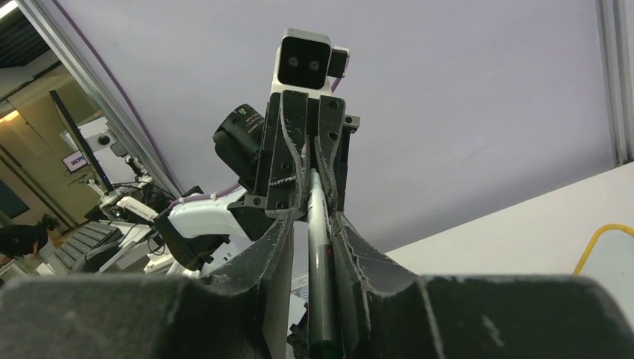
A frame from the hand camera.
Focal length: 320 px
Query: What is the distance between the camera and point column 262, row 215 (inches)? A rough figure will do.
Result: 14
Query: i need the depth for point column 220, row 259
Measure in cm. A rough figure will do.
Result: 58
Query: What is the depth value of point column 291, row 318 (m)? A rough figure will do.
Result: 0.58
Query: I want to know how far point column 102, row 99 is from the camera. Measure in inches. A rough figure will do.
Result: 28
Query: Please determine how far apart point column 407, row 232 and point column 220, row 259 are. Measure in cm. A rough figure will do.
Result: 52
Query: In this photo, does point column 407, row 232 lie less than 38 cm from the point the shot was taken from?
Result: nope
